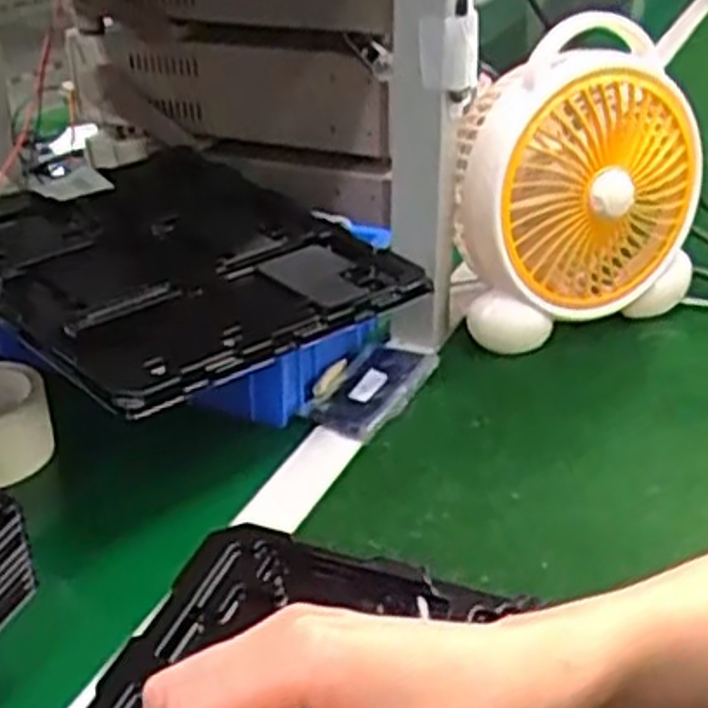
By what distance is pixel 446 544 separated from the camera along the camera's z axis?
2.132 feet

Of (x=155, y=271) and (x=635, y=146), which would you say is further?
(x=635, y=146)

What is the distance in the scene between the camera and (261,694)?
0.313 metres

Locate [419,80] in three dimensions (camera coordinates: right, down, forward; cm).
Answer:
(4.7, -19.7, 74.6)

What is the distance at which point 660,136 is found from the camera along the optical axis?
833 mm

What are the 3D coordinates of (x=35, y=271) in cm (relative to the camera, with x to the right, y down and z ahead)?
(-24.0, -6.2, 77.2)

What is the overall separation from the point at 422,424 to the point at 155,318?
0.685 feet

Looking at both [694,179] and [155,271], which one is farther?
[694,179]

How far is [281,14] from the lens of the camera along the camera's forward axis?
3.091 ft

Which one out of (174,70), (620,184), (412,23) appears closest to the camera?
(412,23)

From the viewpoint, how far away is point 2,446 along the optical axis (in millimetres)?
728

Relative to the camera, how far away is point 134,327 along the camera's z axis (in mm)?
709

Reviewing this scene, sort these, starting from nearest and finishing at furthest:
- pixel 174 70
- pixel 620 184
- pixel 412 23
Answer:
pixel 412 23
pixel 620 184
pixel 174 70

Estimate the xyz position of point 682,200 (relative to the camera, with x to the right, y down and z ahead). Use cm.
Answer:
(27.2, -12.7, 86.5)

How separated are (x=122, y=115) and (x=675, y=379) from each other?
0.591m

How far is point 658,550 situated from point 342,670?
386mm

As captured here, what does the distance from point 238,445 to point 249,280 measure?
127 millimetres

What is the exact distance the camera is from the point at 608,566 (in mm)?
630

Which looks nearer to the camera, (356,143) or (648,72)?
(648,72)

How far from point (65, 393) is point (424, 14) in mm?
369

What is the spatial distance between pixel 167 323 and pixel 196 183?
0.734 ft

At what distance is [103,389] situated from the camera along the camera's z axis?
0.620 metres

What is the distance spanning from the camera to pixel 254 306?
0.722m
